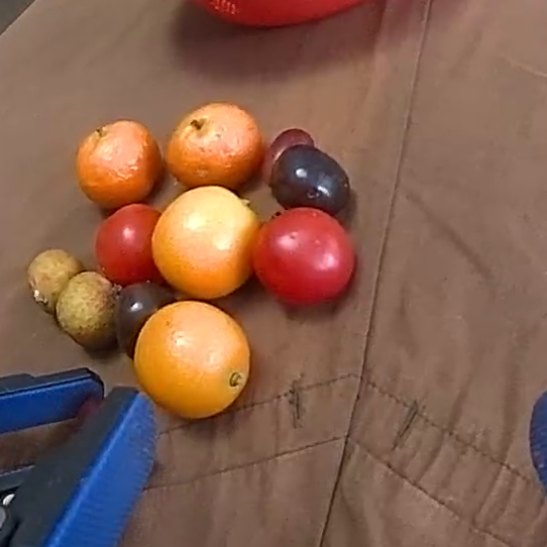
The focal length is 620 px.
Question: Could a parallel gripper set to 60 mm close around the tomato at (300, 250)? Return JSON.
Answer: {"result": true}

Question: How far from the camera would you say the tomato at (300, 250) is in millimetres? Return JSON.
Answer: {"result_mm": 193}

